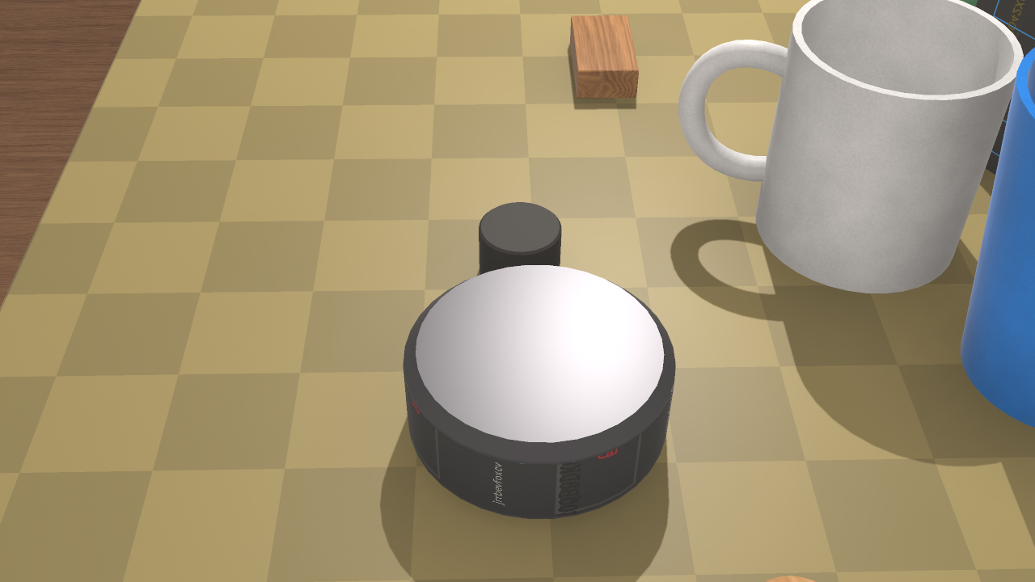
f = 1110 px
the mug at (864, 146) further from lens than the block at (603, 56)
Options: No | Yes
No
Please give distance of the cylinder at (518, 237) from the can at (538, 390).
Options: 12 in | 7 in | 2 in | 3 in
3 in
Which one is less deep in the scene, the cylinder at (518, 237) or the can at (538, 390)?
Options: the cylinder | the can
the can
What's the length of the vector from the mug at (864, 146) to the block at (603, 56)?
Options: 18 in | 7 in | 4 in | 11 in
7 in
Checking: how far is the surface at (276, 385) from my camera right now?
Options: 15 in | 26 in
15 in
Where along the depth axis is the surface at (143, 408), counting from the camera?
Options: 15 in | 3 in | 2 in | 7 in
15 in
